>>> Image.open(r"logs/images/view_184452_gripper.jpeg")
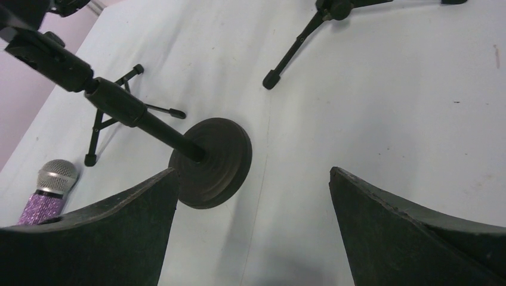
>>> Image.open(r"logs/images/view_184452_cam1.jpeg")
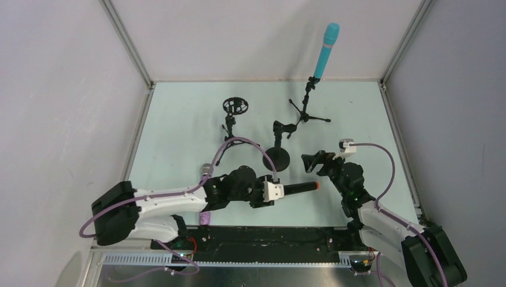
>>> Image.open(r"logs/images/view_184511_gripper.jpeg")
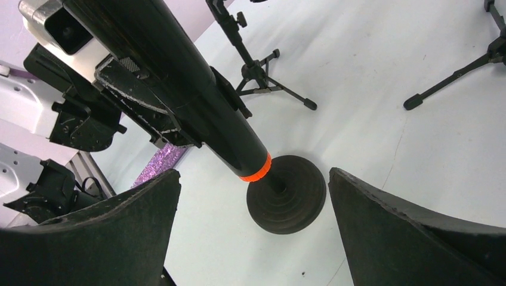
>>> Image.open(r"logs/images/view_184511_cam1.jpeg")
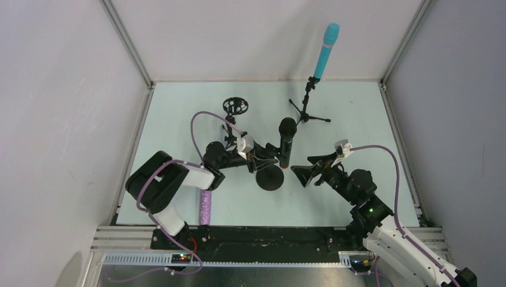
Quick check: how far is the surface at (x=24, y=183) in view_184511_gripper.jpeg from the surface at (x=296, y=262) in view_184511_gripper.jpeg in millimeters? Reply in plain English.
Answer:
The real-world distance between the surface at (x=24, y=183) in view_184511_gripper.jpeg and the surface at (x=296, y=262) in view_184511_gripper.jpeg is approximately 399 mm.
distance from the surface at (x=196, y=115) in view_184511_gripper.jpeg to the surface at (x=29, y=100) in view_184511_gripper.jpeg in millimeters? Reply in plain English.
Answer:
The distance separating the surface at (x=196, y=115) in view_184511_gripper.jpeg and the surface at (x=29, y=100) in view_184511_gripper.jpeg is roughly 253 mm.
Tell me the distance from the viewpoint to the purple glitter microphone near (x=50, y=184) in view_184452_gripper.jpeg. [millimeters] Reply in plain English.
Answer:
As far as I can tell, the purple glitter microphone near (x=50, y=184) in view_184452_gripper.jpeg is 384 mm from the camera.
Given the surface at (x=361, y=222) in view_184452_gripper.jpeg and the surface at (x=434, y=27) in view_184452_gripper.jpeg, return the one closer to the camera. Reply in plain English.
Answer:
Of the surface at (x=434, y=27) in view_184452_gripper.jpeg and the surface at (x=361, y=222) in view_184452_gripper.jpeg, the one nearer the lens is the surface at (x=361, y=222) in view_184452_gripper.jpeg.
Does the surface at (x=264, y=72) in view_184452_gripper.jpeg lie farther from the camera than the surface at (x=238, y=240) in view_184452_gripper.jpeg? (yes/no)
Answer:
Yes
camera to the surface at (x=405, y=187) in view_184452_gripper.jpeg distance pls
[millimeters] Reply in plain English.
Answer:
The camera sees the surface at (x=405, y=187) in view_184452_gripper.jpeg at a depth of 202 mm.
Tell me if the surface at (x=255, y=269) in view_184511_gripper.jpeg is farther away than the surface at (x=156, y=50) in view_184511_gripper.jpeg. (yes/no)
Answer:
Yes
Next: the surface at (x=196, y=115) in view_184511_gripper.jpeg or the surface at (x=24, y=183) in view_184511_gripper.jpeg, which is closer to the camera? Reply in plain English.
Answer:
Of the surface at (x=196, y=115) in view_184511_gripper.jpeg and the surface at (x=24, y=183) in view_184511_gripper.jpeg, the shallower in depth is the surface at (x=196, y=115) in view_184511_gripper.jpeg.
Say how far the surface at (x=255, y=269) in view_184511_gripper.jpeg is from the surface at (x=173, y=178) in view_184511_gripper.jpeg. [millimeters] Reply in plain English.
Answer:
The surface at (x=255, y=269) in view_184511_gripper.jpeg and the surface at (x=173, y=178) in view_184511_gripper.jpeg are 230 mm apart.
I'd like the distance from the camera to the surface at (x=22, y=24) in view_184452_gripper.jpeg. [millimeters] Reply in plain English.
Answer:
Relative to the camera, the surface at (x=22, y=24) in view_184452_gripper.jpeg sits at a depth of 126 mm.
